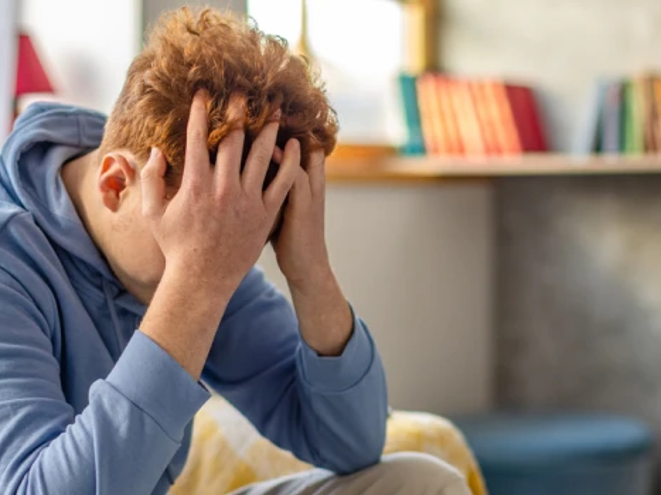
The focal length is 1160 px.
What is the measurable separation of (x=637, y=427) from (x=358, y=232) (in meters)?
0.88

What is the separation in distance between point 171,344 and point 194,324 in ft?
0.10

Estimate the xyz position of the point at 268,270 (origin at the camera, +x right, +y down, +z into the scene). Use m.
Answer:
(-0.15, 0.05, 2.72)

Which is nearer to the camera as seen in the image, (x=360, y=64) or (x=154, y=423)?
(x=154, y=423)

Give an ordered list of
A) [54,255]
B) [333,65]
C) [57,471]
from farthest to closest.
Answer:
[333,65] → [54,255] → [57,471]

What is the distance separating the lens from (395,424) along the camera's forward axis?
1.74 m

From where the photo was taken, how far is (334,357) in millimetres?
1333

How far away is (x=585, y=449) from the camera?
9.13 ft

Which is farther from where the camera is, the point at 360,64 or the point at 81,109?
the point at 360,64

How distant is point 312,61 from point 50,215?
1.09 ft

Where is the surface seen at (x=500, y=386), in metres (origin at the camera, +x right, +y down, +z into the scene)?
(0.54, 0.44, 3.70)

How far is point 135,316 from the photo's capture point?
4.43 feet

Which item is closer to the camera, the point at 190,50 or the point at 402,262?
the point at 190,50

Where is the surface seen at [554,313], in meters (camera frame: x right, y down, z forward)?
(0.68, 0.20, 3.54)

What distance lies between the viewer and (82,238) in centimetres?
126

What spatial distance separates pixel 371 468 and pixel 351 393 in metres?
0.10

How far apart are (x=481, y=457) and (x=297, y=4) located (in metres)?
1.21

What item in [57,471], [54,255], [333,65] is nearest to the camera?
[57,471]

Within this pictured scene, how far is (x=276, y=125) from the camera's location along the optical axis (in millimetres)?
1146

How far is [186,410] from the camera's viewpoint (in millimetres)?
1090

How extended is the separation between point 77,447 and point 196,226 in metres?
0.23

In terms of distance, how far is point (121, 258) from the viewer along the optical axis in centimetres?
125

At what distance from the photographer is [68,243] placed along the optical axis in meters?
1.25
